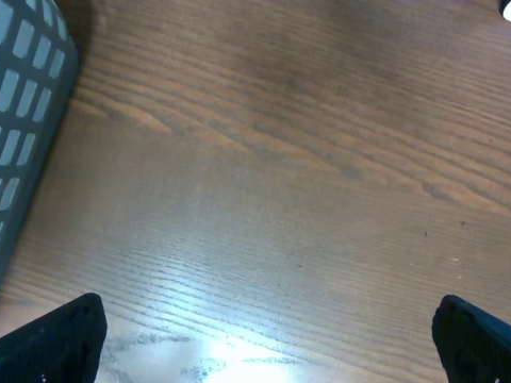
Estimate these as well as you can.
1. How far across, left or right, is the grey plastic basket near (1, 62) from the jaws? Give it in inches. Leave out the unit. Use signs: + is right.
-6.2
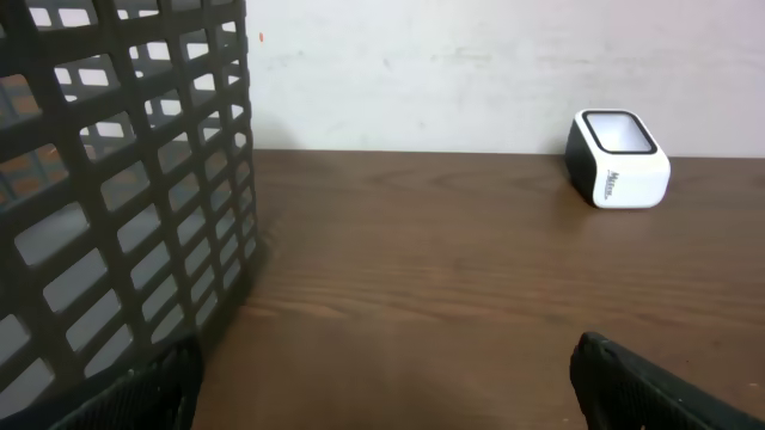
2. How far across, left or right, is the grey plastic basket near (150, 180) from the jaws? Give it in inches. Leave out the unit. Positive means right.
-4.4
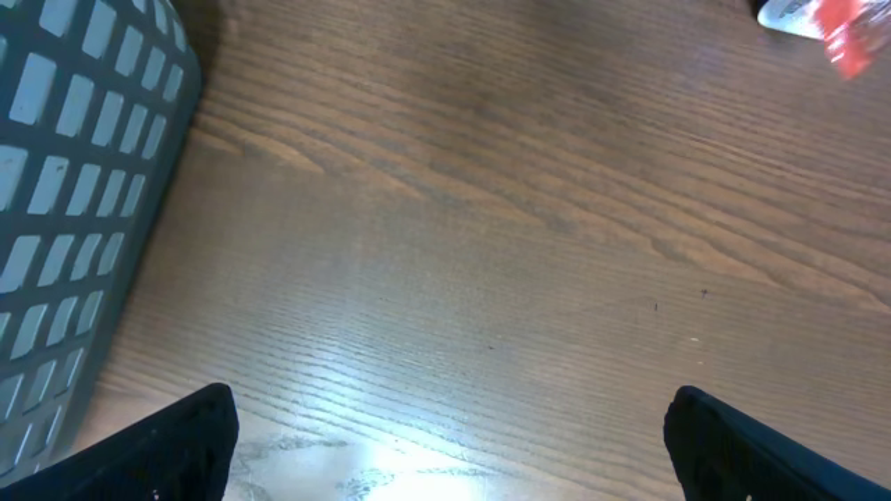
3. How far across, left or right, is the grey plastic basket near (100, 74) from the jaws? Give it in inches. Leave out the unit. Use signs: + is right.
-6.2
